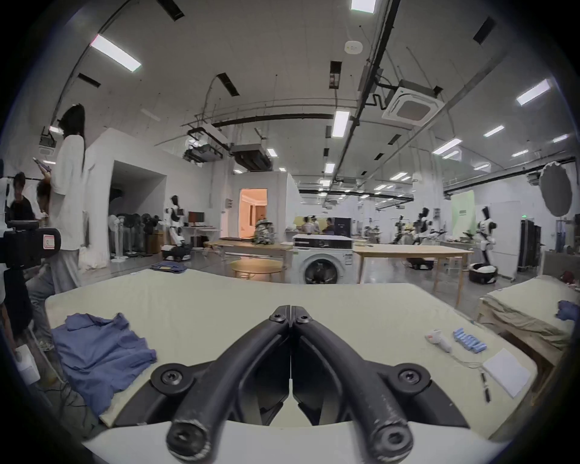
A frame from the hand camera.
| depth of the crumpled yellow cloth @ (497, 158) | Crumpled yellow cloth not found. |
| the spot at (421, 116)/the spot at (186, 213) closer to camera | The spot at (421, 116). |
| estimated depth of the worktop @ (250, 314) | 0.7 m. |
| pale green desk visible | True. |
